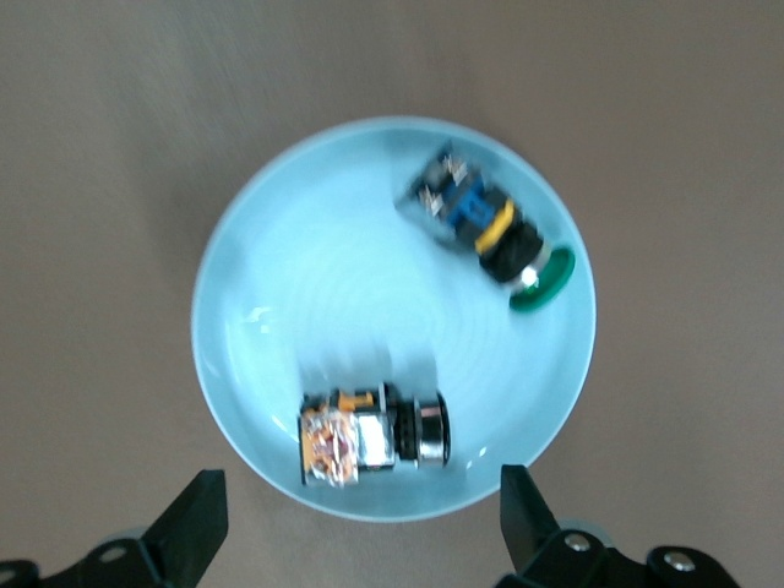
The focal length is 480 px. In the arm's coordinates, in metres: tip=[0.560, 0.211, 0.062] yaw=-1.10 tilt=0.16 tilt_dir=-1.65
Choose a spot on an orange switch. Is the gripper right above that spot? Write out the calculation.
Orange switch: pixel (368, 436)
Spot straight below the gripper: (359, 424)
Error right in the image ≈ 0.004 m
Error up in the image ≈ -0.006 m
Image right, in the arm's axes = (cos(yaw), sin(yaw)) = (cos(-1.10), sin(-1.10)) = (0.454, -0.891)
Image up, in the arm's axes = (-sin(yaw), cos(yaw)) = (0.891, 0.454)
Move = error right · image right + error up · image up = 0.004 · (0.454, -0.891) + (-0.006) · (0.891, 0.454) = (-0.004, -0.006) m
Target = tip + move = (0.560, 0.211) + (-0.004, -0.006) = (0.556, 0.205) m
Distance to move = √((-0.004)² + (-0.006)²) = 0.007 m
Lined up (within 0.02 m)? 0.007 < 0.02, so yes
